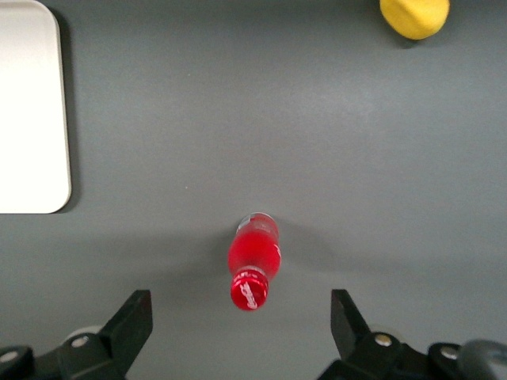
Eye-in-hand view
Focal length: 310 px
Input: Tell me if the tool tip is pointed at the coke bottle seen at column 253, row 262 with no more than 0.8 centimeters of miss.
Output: no
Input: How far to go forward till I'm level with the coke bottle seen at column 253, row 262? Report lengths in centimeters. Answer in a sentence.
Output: Moving straight along its axis, the tool tip reaches the level of the coke bottle seen at column 253, row 262 after 9.6 centimeters.
